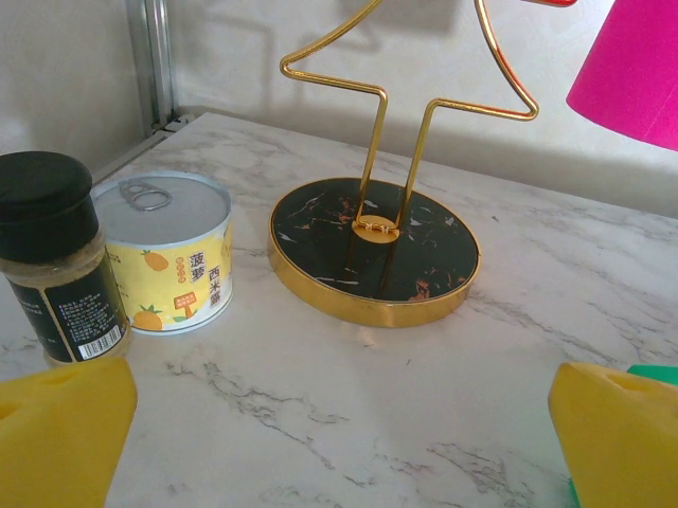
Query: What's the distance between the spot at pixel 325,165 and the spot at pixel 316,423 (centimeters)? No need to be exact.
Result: Somewhere around 27cm.
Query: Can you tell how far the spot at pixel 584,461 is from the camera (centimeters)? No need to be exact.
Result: The depth is 9cm.
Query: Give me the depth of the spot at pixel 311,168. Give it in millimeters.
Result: 405mm or so.
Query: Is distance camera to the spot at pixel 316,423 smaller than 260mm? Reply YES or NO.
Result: YES
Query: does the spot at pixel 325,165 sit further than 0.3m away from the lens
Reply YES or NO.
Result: YES
